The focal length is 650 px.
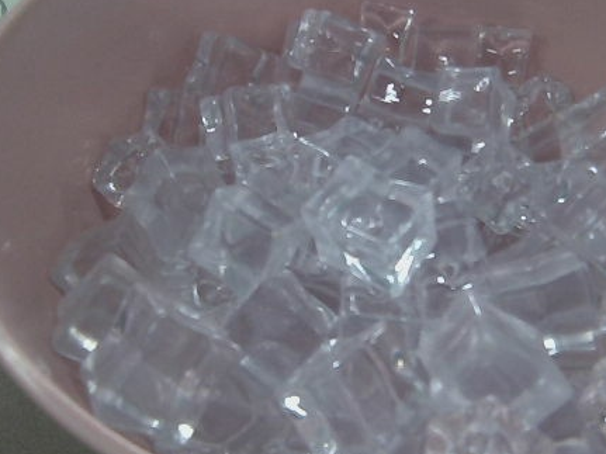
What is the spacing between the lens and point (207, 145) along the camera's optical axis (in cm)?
19.7

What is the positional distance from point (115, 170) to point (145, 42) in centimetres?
4.2

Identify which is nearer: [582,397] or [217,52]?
[582,397]

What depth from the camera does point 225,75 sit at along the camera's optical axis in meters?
0.21

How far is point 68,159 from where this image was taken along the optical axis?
183mm

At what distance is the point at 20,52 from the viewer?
167 millimetres

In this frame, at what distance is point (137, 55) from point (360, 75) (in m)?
0.07

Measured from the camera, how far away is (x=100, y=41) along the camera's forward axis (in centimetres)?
19.1

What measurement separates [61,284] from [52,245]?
12 mm

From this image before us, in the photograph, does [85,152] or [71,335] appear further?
[85,152]

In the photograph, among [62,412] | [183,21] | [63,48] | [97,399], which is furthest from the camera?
[183,21]

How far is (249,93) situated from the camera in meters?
0.20

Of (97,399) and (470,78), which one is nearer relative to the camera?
(97,399)

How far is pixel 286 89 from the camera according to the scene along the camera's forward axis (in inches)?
8.31

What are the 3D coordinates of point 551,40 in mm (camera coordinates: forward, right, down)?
(215, 83, -63)

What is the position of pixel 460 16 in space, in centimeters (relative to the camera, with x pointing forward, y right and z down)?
(22.3, 5.4, -7.2)

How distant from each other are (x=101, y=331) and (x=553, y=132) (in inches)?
5.75

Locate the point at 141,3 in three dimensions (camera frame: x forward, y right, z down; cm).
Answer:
(19.9, -4.8, -6.6)

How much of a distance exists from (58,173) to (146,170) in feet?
0.07

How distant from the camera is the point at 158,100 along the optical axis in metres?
0.21

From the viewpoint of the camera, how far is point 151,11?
20.2cm

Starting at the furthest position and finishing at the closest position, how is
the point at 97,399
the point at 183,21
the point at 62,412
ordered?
the point at 183,21 > the point at 97,399 > the point at 62,412

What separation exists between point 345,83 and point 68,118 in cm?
8.6
